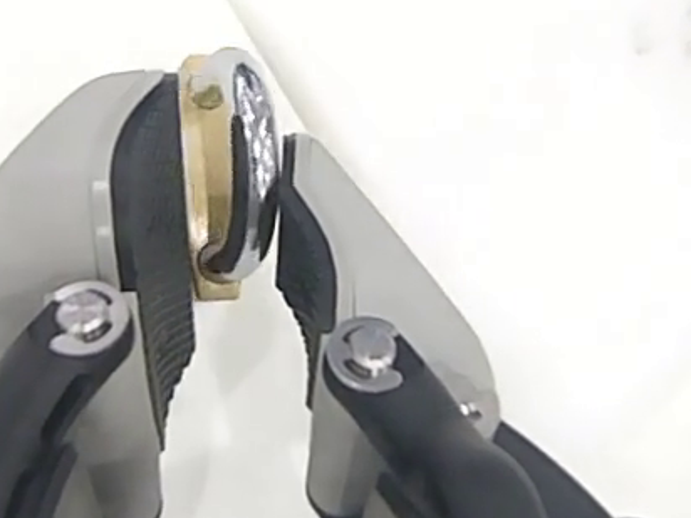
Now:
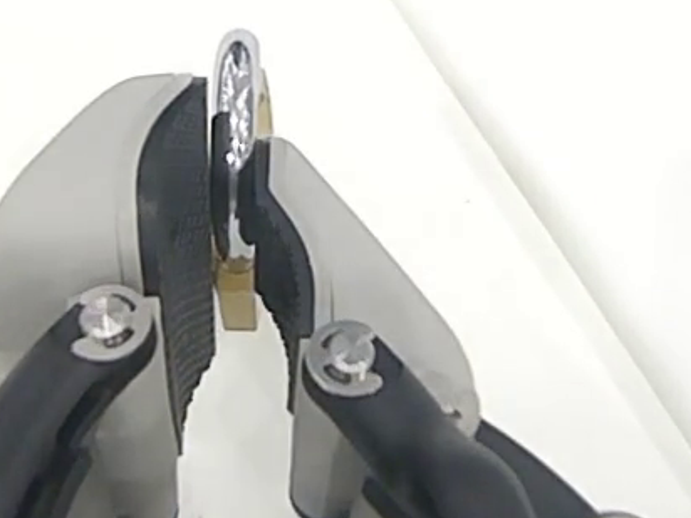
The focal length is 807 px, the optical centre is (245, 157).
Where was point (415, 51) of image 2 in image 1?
out of view
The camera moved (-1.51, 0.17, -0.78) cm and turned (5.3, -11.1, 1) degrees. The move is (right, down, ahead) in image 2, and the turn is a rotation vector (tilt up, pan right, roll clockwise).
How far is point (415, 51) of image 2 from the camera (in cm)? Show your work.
Same point in image 1: out of view, so can't triangulate
Depth by eye ≈ 19.6 cm
